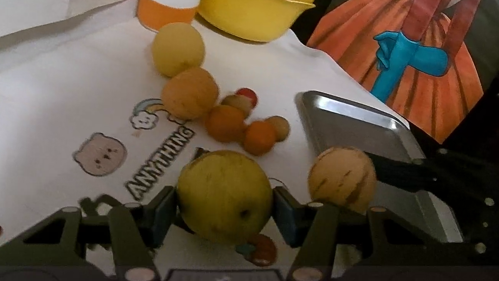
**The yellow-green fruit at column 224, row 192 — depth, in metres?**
0.129 metres.

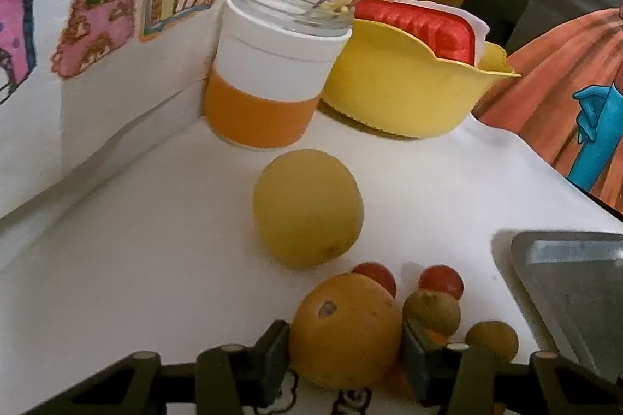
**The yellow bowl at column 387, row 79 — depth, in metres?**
0.281 metres.

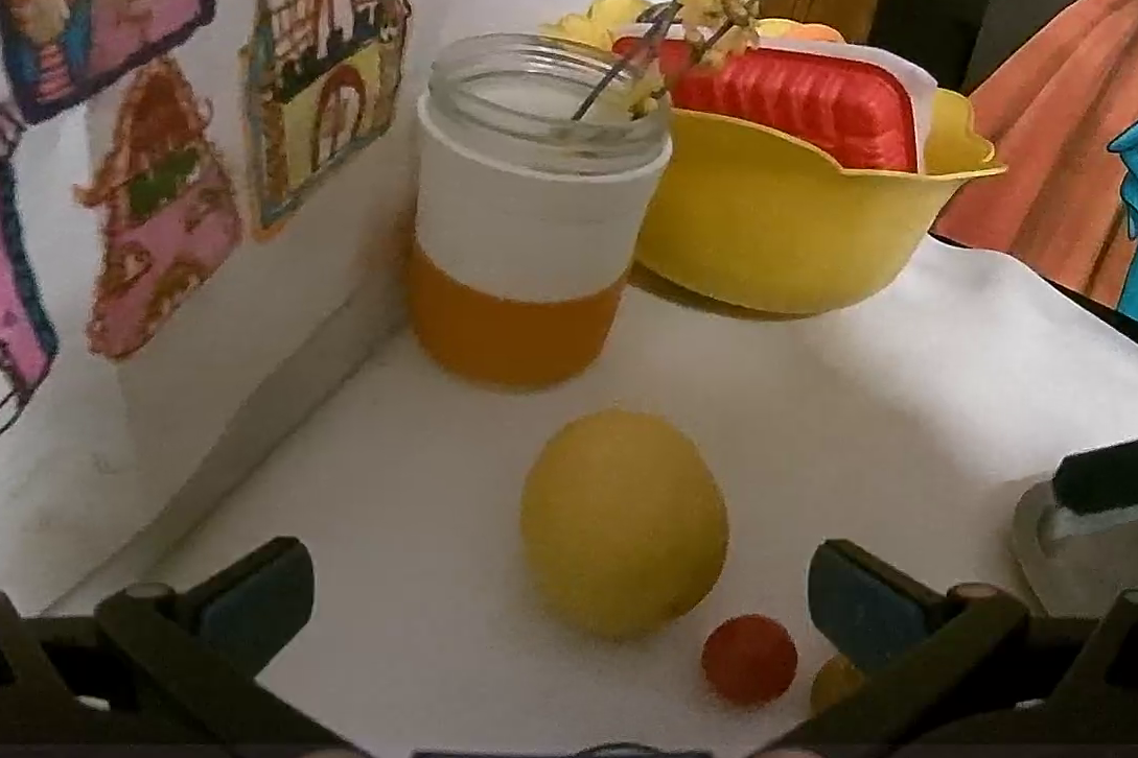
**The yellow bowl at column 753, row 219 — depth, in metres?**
0.281 metres.

